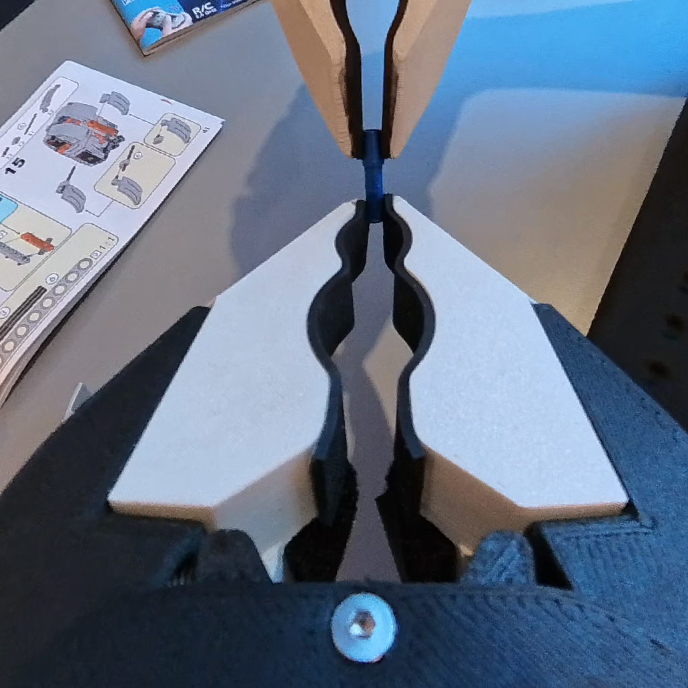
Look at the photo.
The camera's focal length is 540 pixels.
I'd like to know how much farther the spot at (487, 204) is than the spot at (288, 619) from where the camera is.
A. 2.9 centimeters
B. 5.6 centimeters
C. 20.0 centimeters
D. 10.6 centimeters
C.
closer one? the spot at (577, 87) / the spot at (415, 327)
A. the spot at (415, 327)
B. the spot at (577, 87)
A.
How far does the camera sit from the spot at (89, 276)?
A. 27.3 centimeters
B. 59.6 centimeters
A.
